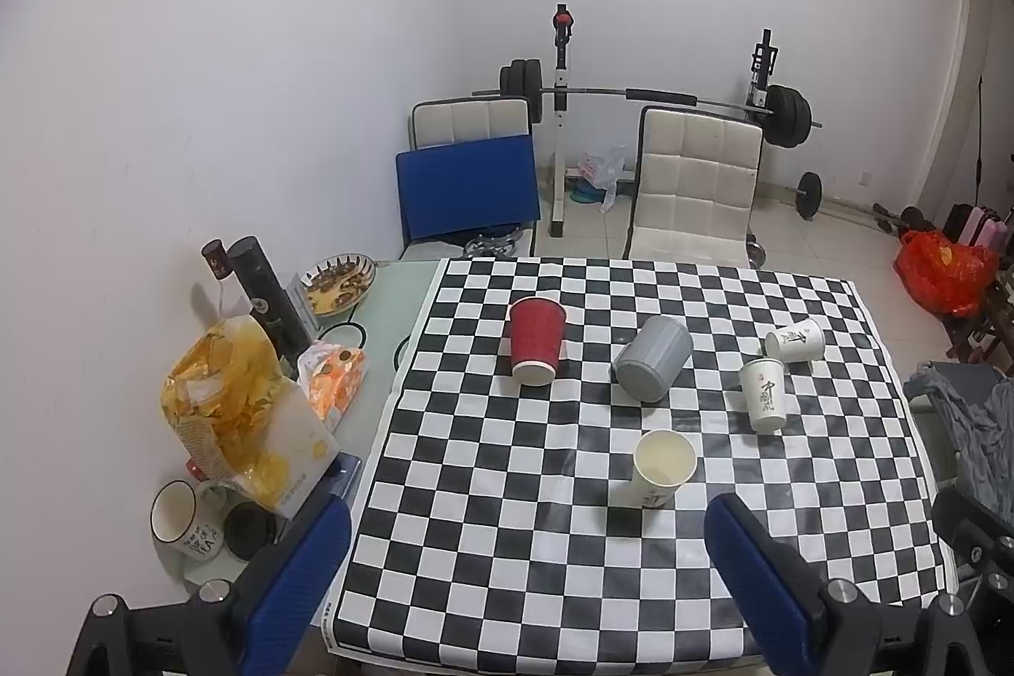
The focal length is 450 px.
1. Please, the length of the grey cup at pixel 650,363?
12.6 cm
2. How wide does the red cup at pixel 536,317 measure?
7.3 cm
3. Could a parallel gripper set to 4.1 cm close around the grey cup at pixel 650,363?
no
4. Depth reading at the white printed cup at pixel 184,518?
46.1 cm
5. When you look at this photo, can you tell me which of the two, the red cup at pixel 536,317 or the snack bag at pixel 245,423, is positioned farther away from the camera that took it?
the red cup
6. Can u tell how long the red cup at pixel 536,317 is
13.3 cm
